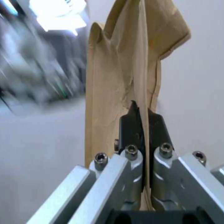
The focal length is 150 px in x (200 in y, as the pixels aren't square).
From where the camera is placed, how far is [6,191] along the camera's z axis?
588 mm

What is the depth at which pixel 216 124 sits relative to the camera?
2.283 ft

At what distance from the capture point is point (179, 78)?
34.20 inches

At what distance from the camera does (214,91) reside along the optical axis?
69.0 centimetres

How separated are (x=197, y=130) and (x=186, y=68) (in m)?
0.262

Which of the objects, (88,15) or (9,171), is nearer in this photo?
(9,171)

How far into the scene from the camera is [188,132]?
0.841 metres

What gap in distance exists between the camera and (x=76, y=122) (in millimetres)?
705

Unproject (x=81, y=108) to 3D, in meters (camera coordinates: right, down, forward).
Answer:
(-0.140, -0.011, 0.716)

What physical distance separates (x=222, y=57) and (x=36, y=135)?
0.838 m

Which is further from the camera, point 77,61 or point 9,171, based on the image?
point 77,61

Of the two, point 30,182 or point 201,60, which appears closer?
point 30,182

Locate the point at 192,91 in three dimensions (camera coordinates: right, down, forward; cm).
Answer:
(44.0, -8.5, 79.7)

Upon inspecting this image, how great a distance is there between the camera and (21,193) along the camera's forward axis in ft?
1.995

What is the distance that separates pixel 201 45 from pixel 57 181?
32.71 inches

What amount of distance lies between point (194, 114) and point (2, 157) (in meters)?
0.888

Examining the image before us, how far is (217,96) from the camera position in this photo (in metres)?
0.678

